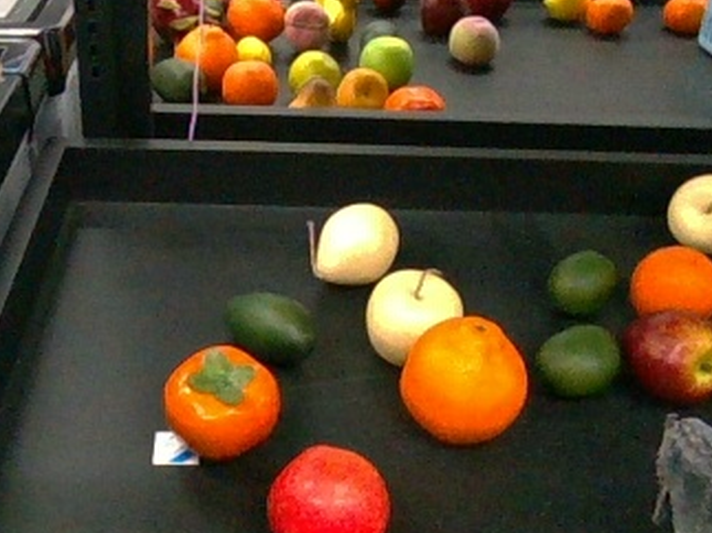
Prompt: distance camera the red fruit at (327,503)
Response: 57.3 centimeters.

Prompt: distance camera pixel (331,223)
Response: 89.2 centimeters.

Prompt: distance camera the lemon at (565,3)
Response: 174.8 centimeters.

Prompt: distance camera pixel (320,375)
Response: 77.6 centimeters.

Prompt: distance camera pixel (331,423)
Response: 72.5 centimeters.

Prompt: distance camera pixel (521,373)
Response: 71.0 centimeters.

